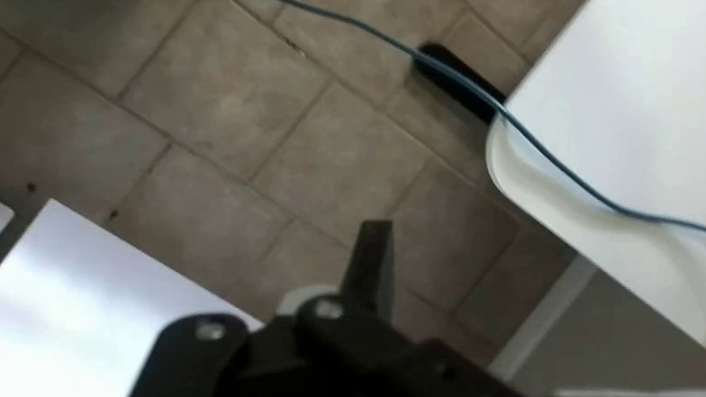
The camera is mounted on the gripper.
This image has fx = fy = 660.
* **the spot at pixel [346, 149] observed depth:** 151 cm
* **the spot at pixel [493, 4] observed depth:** 145 cm
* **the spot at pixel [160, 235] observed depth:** 151 cm
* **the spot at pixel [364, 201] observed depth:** 157 cm
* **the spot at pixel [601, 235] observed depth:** 84 cm
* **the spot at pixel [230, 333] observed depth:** 11 cm
